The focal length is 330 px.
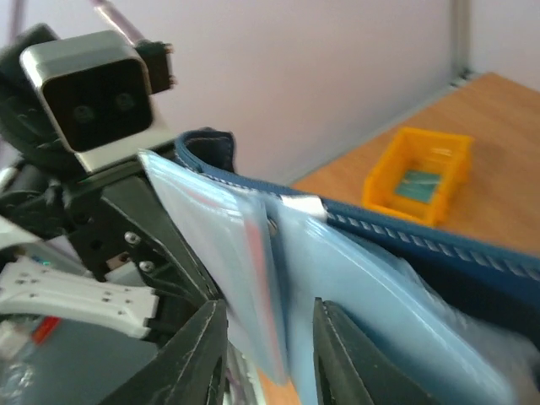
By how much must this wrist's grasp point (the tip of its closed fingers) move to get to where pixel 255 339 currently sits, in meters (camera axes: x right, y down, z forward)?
(-0.005, 0.021, 0.035)

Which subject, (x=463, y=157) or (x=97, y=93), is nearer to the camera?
(x=97, y=93)

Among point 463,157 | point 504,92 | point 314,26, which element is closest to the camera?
point 463,157

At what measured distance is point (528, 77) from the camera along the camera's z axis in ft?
2.09

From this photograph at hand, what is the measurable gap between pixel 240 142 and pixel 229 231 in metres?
0.64

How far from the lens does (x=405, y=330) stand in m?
0.07

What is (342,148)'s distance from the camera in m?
0.82

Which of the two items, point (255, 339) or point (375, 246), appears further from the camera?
point (255, 339)

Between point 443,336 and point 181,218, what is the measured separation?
93 millimetres

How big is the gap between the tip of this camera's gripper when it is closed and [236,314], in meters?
0.04

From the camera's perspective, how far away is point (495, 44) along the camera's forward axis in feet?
2.18

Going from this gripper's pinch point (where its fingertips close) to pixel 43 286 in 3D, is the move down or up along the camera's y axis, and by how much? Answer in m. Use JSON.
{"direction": "down", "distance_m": 0.079}

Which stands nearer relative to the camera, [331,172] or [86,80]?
[86,80]

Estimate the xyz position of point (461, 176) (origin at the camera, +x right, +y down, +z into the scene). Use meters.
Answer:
(0.334, -0.040, 0.568)

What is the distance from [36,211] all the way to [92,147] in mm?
62

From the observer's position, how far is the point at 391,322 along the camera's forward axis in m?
0.08

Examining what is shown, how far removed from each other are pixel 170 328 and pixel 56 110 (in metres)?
0.41

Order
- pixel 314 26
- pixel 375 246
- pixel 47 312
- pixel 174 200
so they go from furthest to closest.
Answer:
pixel 314 26, pixel 47 312, pixel 174 200, pixel 375 246

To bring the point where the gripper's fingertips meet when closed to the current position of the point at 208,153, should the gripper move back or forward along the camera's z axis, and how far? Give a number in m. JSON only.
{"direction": "forward", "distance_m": 0.035}

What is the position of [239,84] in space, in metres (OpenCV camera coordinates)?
(-0.055, -0.223, 0.641)

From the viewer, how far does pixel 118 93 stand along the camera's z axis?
0.454 ft

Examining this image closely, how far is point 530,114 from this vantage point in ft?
1.99

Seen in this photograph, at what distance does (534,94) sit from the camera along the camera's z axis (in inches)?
24.80

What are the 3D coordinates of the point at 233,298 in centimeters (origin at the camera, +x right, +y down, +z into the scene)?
(-1.3, 3.7, 12.5)

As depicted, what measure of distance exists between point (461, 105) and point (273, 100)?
1.292ft

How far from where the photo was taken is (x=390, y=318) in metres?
0.07

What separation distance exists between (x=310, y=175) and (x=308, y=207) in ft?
2.19
